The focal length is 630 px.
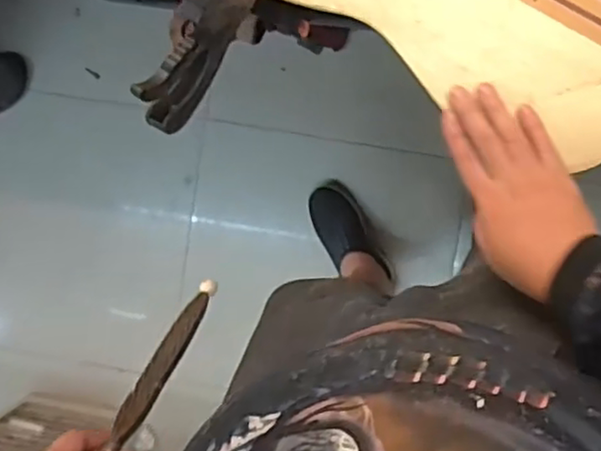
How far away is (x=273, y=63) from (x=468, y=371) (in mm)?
1148

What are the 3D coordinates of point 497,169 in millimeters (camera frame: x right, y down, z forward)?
(170, -47, 522)

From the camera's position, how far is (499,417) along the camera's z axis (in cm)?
31.4

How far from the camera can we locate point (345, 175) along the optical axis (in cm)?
151.3

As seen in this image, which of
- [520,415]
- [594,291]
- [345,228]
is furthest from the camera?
[345,228]

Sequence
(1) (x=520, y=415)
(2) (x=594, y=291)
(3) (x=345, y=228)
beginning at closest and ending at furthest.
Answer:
(1) (x=520, y=415), (2) (x=594, y=291), (3) (x=345, y=228)

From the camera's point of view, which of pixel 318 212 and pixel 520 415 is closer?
pixel 520 415

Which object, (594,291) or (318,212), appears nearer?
(594,291)

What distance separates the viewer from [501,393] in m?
0.35

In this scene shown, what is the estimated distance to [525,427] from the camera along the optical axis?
0.31m

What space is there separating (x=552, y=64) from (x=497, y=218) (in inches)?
5.81

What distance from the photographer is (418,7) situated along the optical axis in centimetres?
54.5

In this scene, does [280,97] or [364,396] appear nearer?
[364,396]

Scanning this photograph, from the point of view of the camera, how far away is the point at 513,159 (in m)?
0.52

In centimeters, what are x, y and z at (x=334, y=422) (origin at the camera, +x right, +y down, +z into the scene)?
(2.1, 9.2, 32.8)

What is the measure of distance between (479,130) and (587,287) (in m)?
0.17

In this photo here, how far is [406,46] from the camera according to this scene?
0.55 meters

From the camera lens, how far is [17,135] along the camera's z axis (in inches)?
67.94

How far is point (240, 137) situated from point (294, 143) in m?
0.12

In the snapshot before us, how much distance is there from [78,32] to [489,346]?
4.724 feet

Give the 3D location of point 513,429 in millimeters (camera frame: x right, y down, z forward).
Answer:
(103, 97, 306)

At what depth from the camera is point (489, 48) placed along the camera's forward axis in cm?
53.0

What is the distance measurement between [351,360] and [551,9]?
34.7cm
